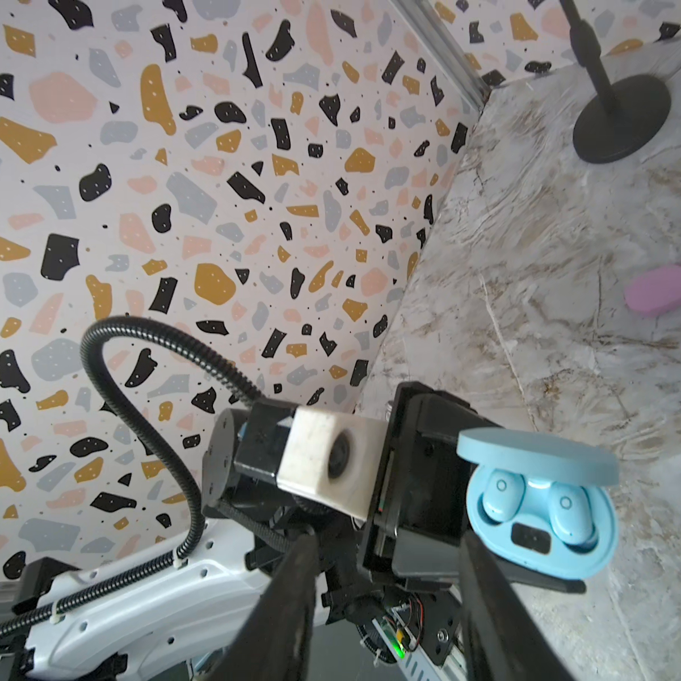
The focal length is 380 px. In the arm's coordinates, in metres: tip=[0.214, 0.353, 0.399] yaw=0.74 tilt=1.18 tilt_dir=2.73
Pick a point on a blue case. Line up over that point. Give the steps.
Blue case: pixel (545, 457)
Going straight down, the gripper lands at: (543, 566)
Error right in the image ≈ 0.021 m
Error up in the image ≈ 0.029 m
Image right, in the arm's axes = (cos(yaw), sin(yaw)) = (cos(0.74), sin(0.74)) = (0.738, 0.674)
Image up, in the arm's axes = (-sin(yaw), cos(yaw)) = (-0.674, 0.738)
Move = error right · image right + error up · image up = 0.021 · (0.738, 0.674) + 0.029 · (-0.674, 0.738) = (-0.004, 0.036) m
Target = tip + move = (0.214, 0.353) + (-0.004, 0.036) = (0.210, 0.389) m
Distance to move = √((-0.004)² + 0.036²) = 0.036 m
Lined up already (within 0.02 m)? 0.036 ≥ 0.02, so no
